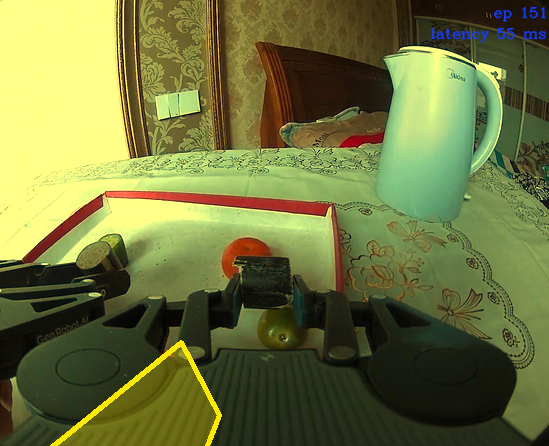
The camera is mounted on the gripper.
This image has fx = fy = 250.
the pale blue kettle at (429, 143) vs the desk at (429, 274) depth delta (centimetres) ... 5.7
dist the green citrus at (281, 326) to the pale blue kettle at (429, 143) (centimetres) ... 28.4
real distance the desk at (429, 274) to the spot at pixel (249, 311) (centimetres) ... 17.8
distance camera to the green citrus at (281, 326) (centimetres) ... 14.7
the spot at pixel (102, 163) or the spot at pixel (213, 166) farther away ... spot at pixel (102, 163)
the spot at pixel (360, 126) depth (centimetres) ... 120.1
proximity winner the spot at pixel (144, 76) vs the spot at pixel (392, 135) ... spot at pixel (392, 135)
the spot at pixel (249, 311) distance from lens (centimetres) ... 19.2
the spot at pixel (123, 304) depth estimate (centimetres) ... 19.3
